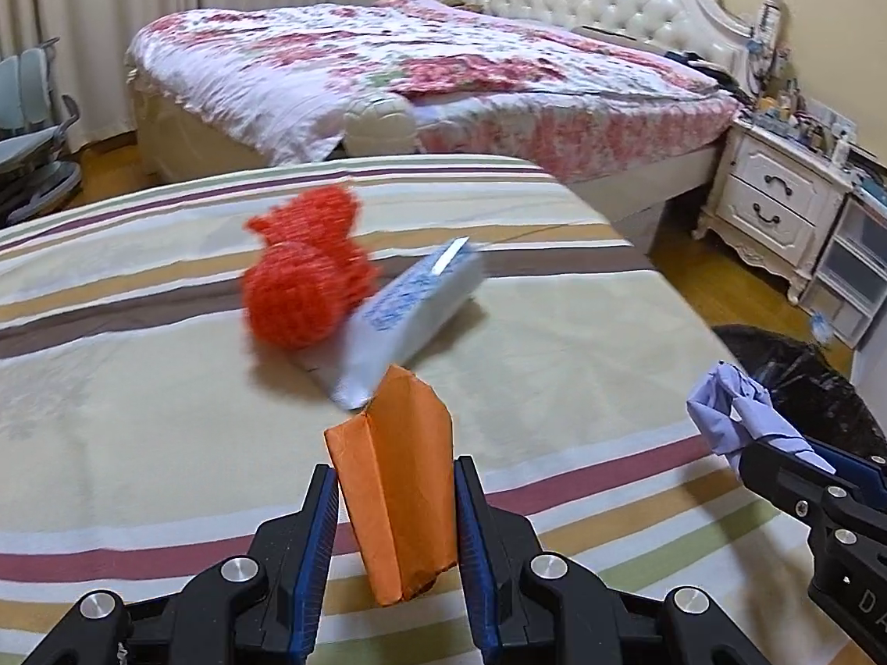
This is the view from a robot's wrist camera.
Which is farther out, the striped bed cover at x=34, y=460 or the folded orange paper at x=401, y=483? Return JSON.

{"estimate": "striped bed cover"}

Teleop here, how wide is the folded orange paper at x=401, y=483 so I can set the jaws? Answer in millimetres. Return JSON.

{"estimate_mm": 26}

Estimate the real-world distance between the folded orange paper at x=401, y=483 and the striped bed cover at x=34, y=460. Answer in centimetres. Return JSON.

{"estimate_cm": 16.6}

